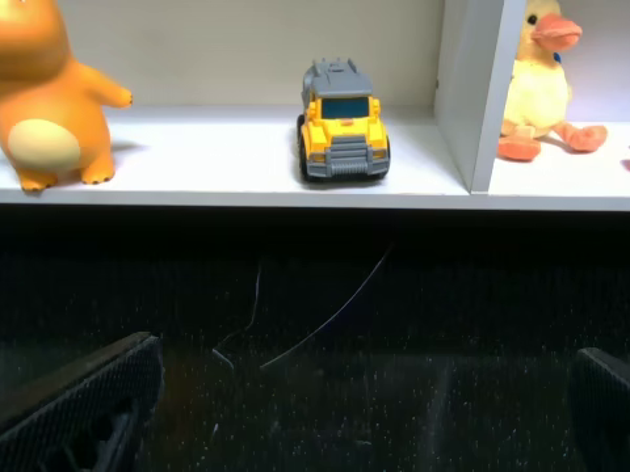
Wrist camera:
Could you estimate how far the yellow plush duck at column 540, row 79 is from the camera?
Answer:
Around 32.6 cm.
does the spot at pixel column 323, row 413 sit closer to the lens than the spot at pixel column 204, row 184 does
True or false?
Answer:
True.
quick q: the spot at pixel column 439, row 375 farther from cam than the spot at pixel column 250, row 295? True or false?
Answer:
False.
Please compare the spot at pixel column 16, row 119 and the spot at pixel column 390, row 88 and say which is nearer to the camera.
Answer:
The spot at pixel column 16, row 119.
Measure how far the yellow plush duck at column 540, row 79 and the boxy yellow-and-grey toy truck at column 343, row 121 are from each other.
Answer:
Around 17.2 cm.
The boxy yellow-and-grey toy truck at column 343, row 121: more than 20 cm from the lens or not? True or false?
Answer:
True.
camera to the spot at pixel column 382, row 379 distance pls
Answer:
Around 27.3 cm.
